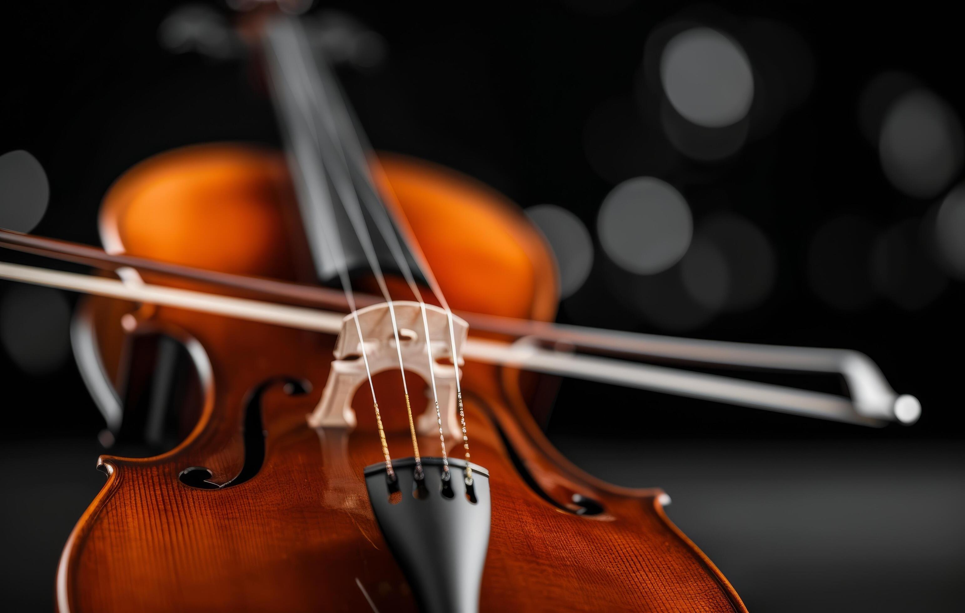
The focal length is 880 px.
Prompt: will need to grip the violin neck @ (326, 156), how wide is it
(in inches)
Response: 1.4 inches.

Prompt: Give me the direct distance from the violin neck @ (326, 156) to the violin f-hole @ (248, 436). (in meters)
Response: 0.173 meters.

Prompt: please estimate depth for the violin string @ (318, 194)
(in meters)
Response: 0.353 meters.

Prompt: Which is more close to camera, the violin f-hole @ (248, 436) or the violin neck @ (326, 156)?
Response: The violin f-hole.

